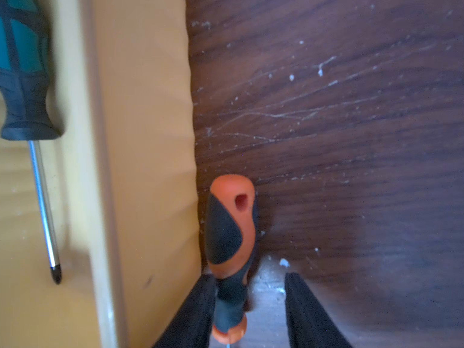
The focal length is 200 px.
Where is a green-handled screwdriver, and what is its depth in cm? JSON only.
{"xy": [10, 21], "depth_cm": 11.9}
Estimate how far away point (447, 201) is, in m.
0.081
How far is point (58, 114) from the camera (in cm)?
14.2
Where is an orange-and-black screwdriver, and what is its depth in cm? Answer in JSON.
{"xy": [232, 210], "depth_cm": 8.5}
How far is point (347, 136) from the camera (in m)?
0.091
